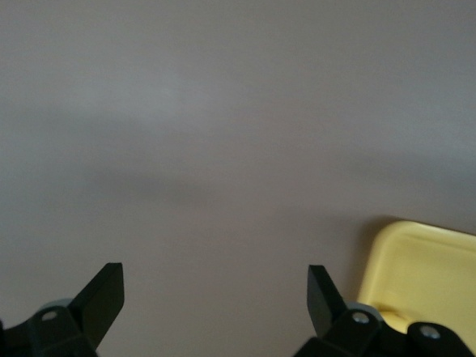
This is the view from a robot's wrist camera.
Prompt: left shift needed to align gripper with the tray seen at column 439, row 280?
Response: No.

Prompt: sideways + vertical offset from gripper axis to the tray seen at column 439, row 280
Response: Right by 0.257 m, down by 0.095 m.

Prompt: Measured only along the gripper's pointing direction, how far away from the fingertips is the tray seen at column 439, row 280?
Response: 0.205 m.

